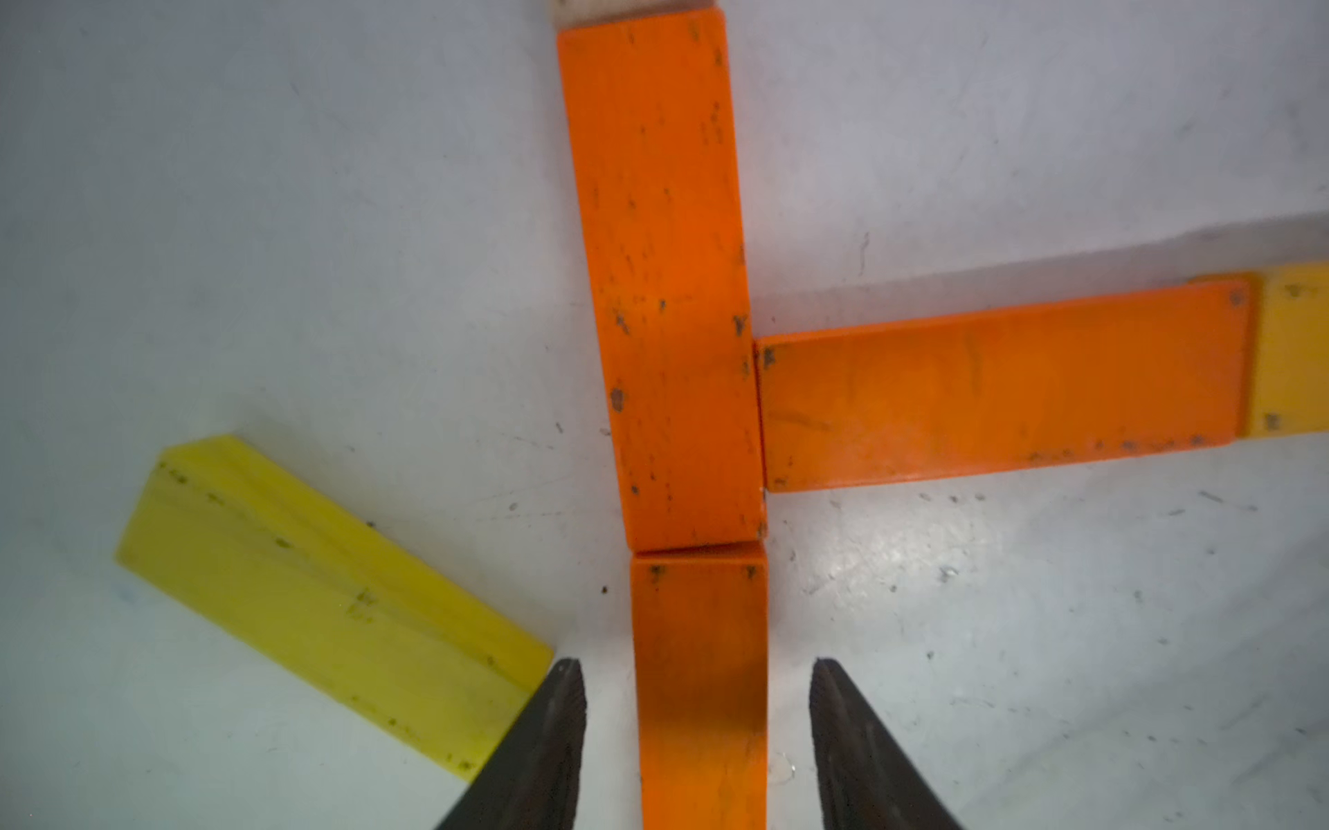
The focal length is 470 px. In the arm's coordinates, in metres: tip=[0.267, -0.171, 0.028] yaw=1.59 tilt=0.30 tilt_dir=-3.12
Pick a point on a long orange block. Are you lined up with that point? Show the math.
Long orange block: pixel (665, 288)
Where the gripper would land: (687, 680)
Error right in the picture ≈ -0.004 m
Error up in the picture ≈ 0.073 m
Picture right, in the arm's axes = (cos(yaw), sin(yaw)) = (cos(1.59), sin(1.59)) = (-0.019, 1.000)
Picture up, in the arm's axes = (-sin(yaw), cos(yaw)) = (-1.000, -0.019)
Move = error right · picture right + error up · picture up = -0.004 · (-0.019, 1.000) + 0.073 · (-1.000, -0.019) = (-0.073, -0.005) m
Target = tip + move = (0.267, -0.171) + (-0.073, -0.005) = (0.194, -0.176) m
Distance to move = √((-0.073)² + (-0.005)²) = 0.073 m
Lined up (within 0.02 m)? 0.073 ≥ 0.02, so no
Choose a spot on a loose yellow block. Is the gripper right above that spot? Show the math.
Loose yellow block: pixel (324, 596)
Where the gripper would land: (687, 680)
Error right in the picture ≈ -0.073 m
Error up in the picture ≈ 0.017 m
Picture right, in the arm's axes = (cos(yaw), sin(yaw)) = (cos(1.59), sin(1.59)) = (-0.019, 1.000)
Picture up, in the arm's axes = (-sin(yaw), cos(yaw)) = (-1.000, -0.019)
Move = error right · picture right + error up · picture up = -0.073 · (-0.019, 1.000) + 0.017 · (-1.000, -0.019) = (-0.016, -0.073) m
Target = tip + move = (0.267, -0.171) + (-0.016, -0.073) = (0.251, -0.244) m
Distance to move = √((-0.016)² + (-0.073)²) = 0.075 m
Lined up (within 0.02 m)? 0.075 ≥ 0.02, so no
